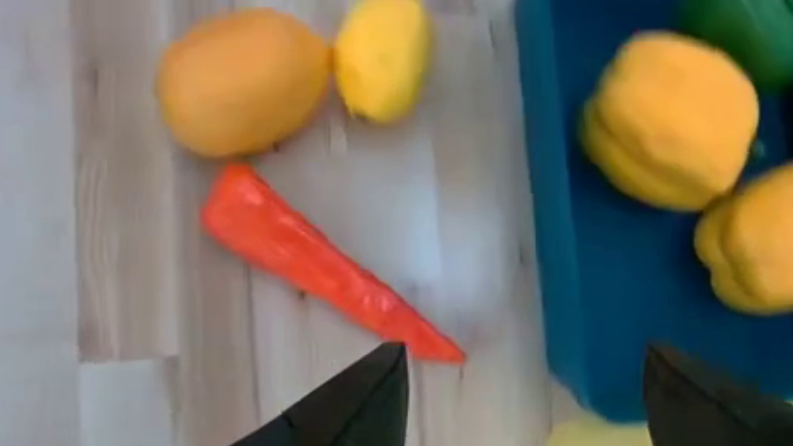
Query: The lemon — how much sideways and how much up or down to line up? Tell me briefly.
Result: The offset is 0.055 m left and 0.061 m up.
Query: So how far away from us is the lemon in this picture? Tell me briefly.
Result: That's 0.259 m.
